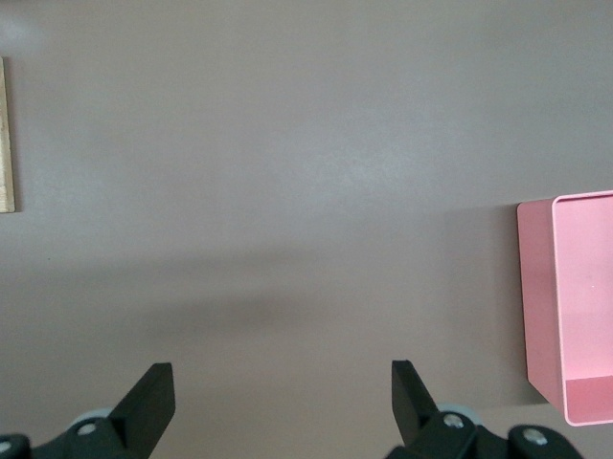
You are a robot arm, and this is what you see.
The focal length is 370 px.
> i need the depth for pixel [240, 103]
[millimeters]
568
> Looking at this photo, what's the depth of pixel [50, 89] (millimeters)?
565
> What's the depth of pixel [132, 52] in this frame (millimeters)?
562
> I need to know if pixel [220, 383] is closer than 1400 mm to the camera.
yes
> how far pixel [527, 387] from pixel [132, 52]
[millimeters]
825
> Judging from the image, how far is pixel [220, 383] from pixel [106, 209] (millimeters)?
331
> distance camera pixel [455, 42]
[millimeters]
564
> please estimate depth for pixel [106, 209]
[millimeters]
577
